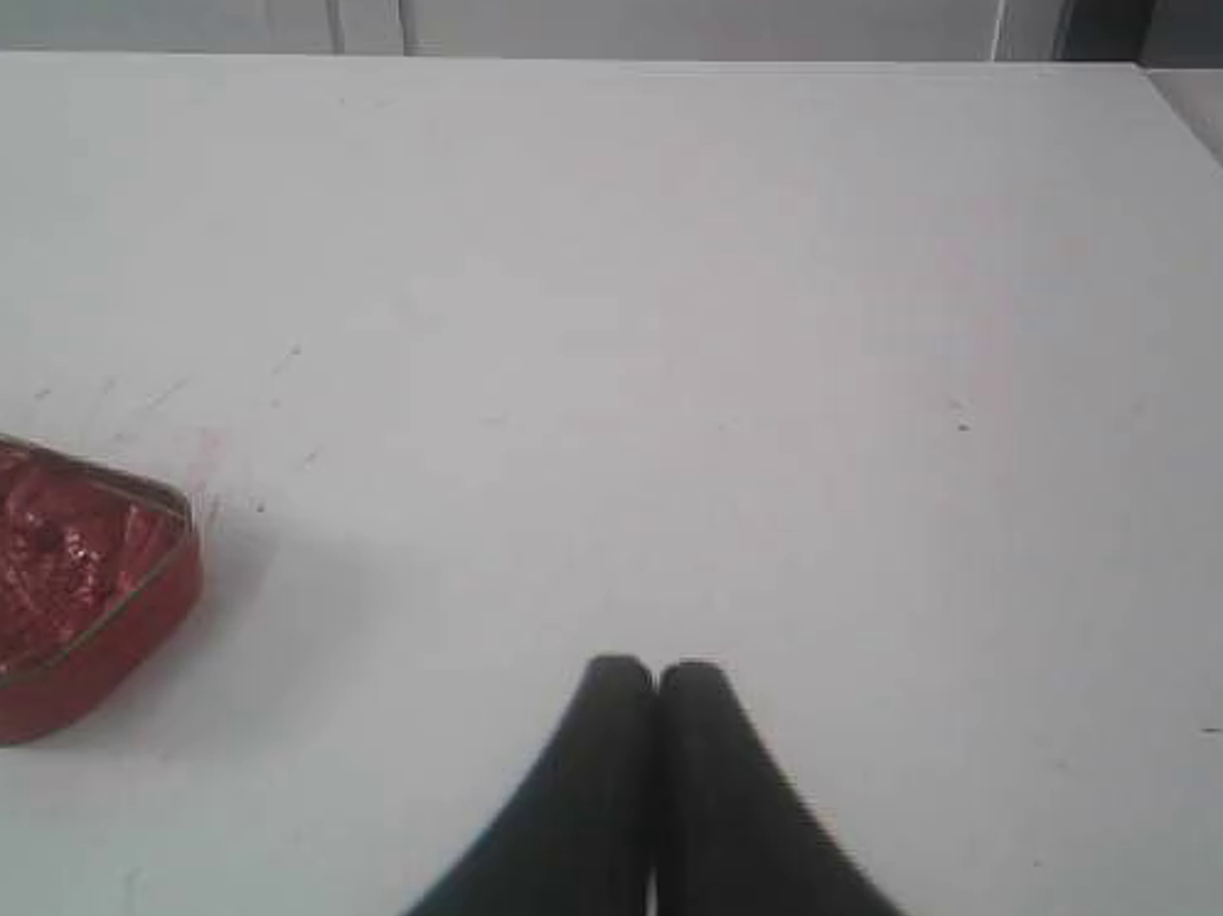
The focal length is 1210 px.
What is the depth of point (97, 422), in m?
0.297
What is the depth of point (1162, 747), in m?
0.216
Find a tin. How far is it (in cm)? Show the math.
Location: (8, 579)
Edge pixels: (36, 444), (36, 737)
Span in the image = 737 − 444 = 293 px
Physical span ≈ 5.6 cm
Depth = focal length × physical span ÷ span in the image = 1210 × 5.6 ÷ 293 = 23.1 cm
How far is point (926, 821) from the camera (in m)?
0.204
